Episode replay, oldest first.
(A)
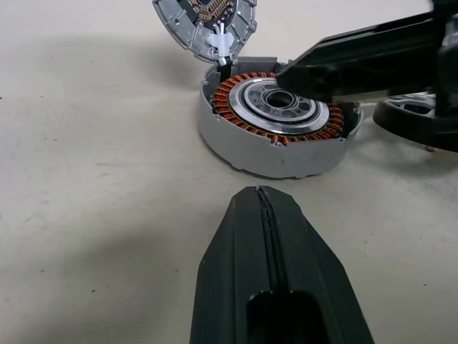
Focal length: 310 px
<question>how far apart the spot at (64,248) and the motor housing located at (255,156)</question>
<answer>0.092 m</answer>
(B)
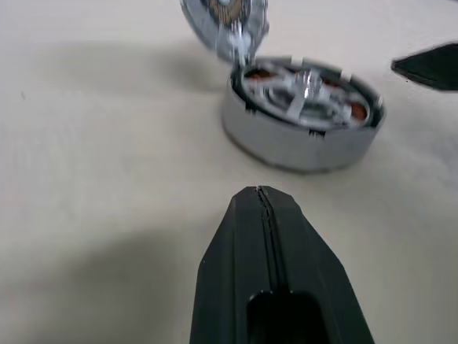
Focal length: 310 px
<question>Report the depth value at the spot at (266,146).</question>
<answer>0.161 m</answer>
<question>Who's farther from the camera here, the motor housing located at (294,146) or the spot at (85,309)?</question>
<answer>the motor housing located at (294,146)</answer>
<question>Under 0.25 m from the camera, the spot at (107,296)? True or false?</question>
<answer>true</answer>
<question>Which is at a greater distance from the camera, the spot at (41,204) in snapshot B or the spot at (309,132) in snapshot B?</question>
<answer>the spot at (309,132) in snapshot B</answer>
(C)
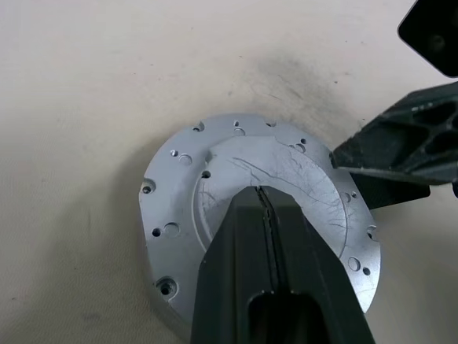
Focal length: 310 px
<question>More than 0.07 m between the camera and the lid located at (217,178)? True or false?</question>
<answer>true</answer>
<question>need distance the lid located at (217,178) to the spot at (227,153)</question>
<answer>0.012 m</answer>
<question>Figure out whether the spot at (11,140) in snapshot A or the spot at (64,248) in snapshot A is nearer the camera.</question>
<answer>the spot at (64,248) in snapshot A</answer>
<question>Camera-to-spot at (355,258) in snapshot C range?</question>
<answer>0.110 m</answer>
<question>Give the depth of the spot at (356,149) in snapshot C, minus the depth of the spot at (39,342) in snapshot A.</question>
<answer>0.020 m</answer>
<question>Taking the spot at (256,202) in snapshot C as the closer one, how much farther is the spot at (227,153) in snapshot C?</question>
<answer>0.036 m</answer>
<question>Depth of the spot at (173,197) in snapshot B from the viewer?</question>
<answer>0.143 m</answer>
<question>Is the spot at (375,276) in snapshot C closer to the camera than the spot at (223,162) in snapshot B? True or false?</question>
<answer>true</answer>
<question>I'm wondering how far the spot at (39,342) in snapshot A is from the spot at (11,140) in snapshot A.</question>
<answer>0.108 m</answer>
